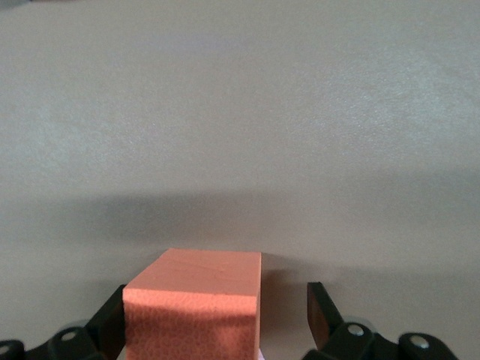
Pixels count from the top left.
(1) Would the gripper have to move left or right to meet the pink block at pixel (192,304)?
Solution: Left.
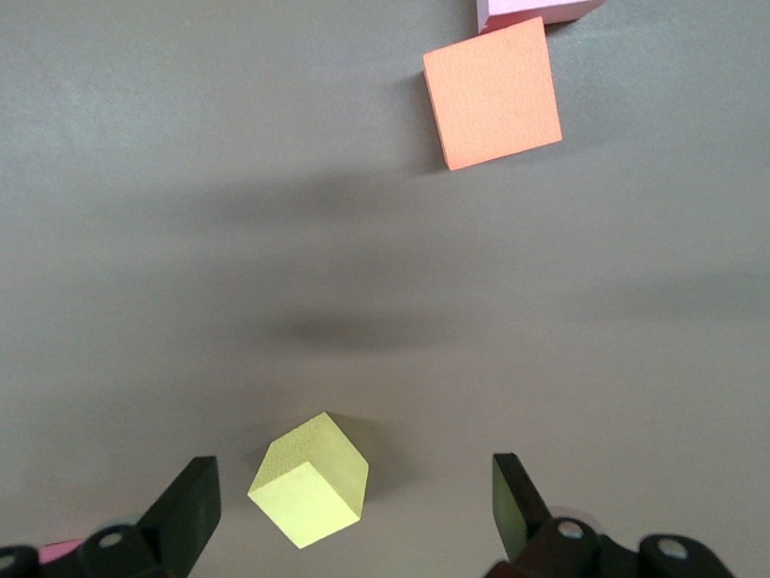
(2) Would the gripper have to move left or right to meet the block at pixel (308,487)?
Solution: Left.
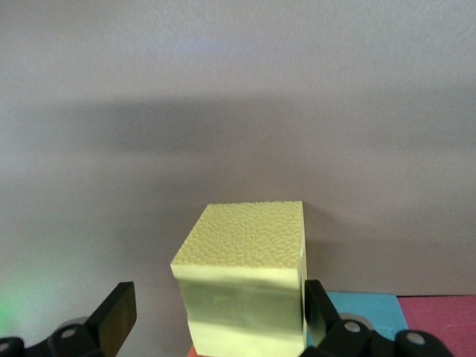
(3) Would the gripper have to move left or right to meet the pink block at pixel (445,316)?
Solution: Right.
